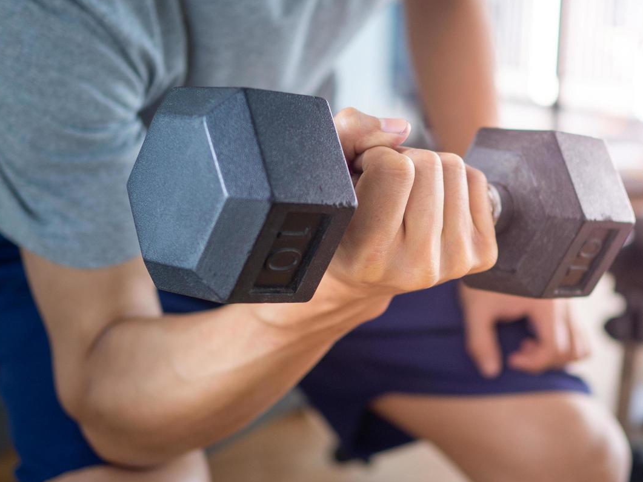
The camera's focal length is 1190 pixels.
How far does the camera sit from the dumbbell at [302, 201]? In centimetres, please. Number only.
60.9
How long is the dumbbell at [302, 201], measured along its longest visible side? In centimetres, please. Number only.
27.0
